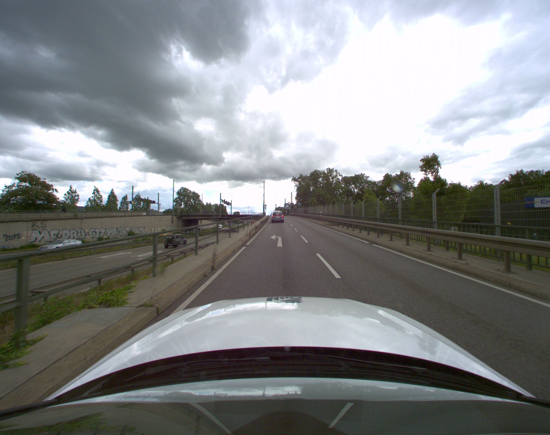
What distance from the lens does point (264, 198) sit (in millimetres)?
75041

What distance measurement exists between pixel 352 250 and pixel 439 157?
682cm

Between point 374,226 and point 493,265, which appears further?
point 374,226

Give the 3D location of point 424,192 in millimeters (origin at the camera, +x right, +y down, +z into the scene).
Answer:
(7338, -1187, 10427)

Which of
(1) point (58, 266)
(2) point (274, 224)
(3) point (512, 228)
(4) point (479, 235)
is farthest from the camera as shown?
(2) point (274, 224)

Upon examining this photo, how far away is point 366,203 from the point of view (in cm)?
1799

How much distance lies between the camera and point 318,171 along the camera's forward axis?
65.7m

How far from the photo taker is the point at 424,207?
10436 mm

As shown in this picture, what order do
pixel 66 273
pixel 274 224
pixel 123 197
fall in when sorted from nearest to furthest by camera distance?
pixel 66 273
pixel 274 224
pixel 123 197

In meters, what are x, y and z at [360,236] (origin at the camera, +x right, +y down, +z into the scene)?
(4.99, 1.11, 12.58)

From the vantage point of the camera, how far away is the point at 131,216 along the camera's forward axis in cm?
5238

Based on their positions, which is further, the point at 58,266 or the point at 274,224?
the point at 274,224

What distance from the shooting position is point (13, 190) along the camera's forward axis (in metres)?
40.2

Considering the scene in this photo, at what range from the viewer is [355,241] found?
11249mm

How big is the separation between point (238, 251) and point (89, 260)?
18.2 meters

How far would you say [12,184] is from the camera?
129ft

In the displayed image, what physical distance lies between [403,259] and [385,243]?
292 cm

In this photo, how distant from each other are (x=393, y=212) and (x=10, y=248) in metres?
43.3

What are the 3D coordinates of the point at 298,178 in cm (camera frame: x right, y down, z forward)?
(742, -1199, 6761)

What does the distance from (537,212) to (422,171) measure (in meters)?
6.62

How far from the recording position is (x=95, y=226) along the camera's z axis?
42.1m

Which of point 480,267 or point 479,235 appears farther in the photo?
point 479,235

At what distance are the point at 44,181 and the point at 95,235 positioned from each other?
1332 centimetres
